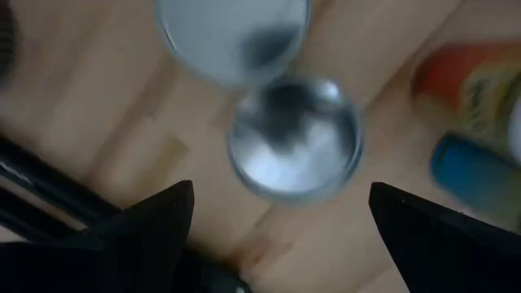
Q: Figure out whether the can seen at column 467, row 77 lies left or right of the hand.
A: Easy: right.
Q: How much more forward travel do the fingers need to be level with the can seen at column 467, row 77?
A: About 6.2 centimetres.
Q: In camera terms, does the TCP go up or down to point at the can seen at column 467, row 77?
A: I'd say up.
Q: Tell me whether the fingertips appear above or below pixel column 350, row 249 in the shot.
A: In the shot, the fingertips are above pixel column 350, row 249.
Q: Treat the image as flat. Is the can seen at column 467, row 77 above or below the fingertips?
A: The can seen at column 467, row 77 appears above the fingertips in the image.
